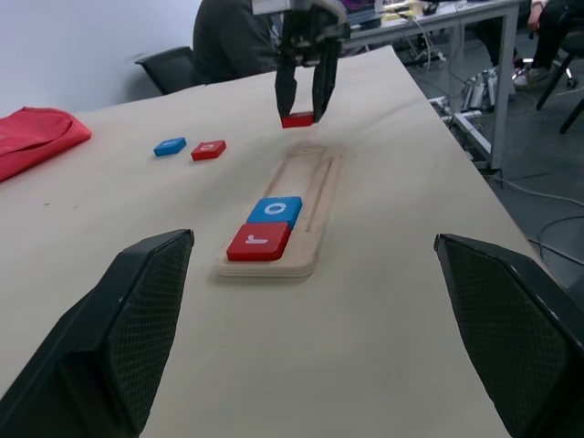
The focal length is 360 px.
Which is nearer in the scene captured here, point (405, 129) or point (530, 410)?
point (530, 410)

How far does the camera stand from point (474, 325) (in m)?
0.082

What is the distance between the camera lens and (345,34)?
311mm

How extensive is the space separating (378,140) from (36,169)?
46.3 centimetres

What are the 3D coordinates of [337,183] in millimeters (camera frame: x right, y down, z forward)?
(34, -28, 270)

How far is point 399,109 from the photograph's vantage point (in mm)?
373

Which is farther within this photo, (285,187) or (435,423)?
(285,187)

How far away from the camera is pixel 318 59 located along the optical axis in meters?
0.322

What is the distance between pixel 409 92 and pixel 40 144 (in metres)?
0.495

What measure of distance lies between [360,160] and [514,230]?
13.7 cm

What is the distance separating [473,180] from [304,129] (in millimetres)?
195

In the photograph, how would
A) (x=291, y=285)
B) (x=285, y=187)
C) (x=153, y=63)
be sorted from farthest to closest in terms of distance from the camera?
(x=153, y=63)
(x=285, y=187)
(x=291, y=285)

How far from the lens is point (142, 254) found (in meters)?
0.074

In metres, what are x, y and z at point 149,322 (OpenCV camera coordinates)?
(-0.028, 0.020, 0.070)

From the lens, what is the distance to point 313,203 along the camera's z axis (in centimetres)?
24.0

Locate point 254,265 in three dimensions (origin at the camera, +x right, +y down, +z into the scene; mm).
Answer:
(-21, 25, 196)

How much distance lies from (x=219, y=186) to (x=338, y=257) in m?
0.152

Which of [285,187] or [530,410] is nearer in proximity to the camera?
[530,410]

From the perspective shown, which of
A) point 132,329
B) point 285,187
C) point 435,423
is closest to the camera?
point 132,329

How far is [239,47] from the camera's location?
889mm

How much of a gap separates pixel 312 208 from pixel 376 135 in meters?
0.133

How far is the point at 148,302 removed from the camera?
0.070 meters

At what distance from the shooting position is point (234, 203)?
28.0 cm
